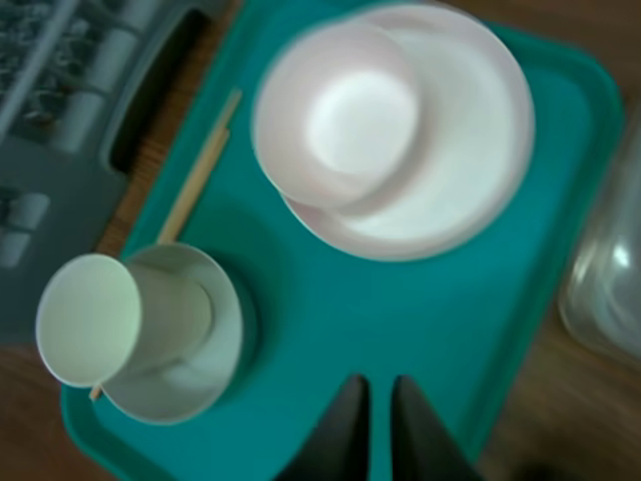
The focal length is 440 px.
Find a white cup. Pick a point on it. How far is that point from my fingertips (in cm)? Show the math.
Where the fingertips would meet: at (377, 397), depth ≈ 9.5 cm
White cup: at (124, 314), depth ≈ 24.7 cm
Ahead = object depth − fingertip depth = 24.7 − 9.5 = 15.2 cm
Right of the fingertips ≈ -14.5 cm
Down from the fingertips ≈ 0.9 cm
Total distance = √(ahead² + right² + down²) = √(15.2² + (-14.5)² + 0.9²) = 21.0 cm
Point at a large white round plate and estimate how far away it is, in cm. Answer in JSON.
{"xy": [449, 194], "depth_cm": 29.4}
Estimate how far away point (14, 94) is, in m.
0.276
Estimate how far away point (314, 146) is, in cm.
32.2
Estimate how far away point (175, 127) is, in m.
0.367
